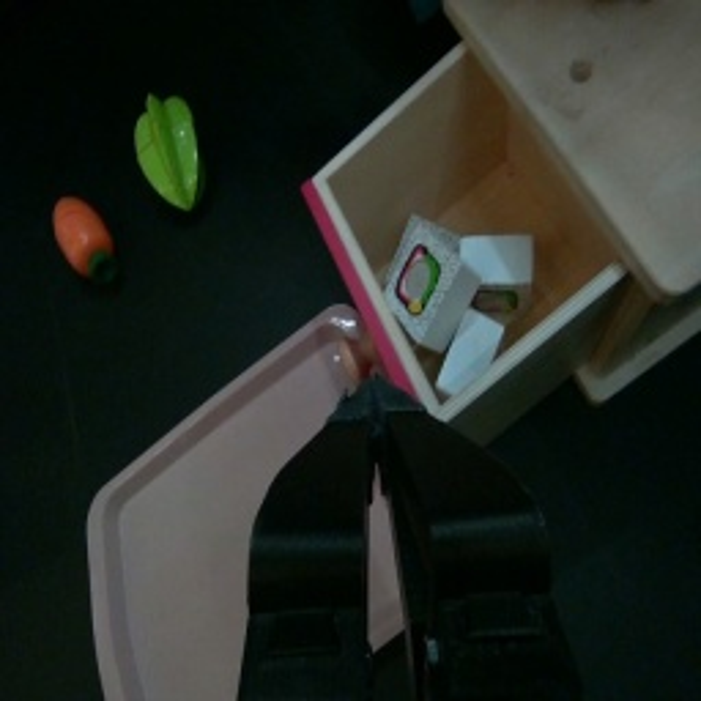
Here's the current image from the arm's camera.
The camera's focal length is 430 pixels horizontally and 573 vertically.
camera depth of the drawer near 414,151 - 22.6 cm.
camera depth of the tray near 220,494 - 28.7 cm.
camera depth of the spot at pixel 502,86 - 18.4 cm.
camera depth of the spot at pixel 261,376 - 29.4 cm.
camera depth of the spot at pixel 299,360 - 29.6 cm.
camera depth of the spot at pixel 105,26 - 51.6 cm.
